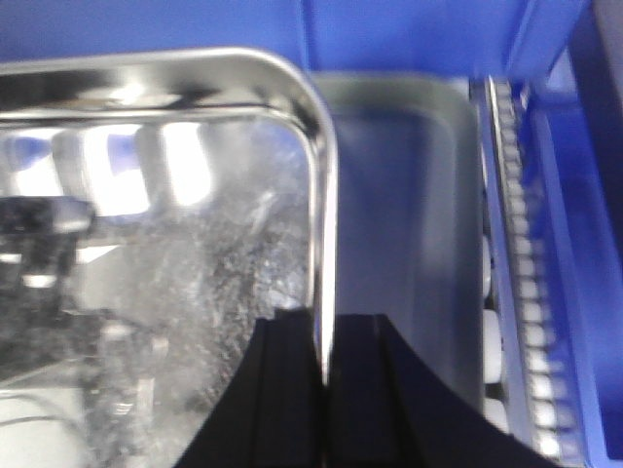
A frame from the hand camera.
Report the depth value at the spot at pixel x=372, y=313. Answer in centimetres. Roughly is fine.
Maybe 21 cm.

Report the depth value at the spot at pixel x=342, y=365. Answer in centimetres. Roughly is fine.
Maybe 9 cm.

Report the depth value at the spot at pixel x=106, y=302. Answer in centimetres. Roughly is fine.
Maybe 20 cm.

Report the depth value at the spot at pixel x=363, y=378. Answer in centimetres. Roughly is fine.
Maybe 9 cm.

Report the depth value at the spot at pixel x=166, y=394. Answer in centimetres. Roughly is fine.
Maybe 19 cm.

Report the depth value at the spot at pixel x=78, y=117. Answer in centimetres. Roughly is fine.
Maybe 23 cm.

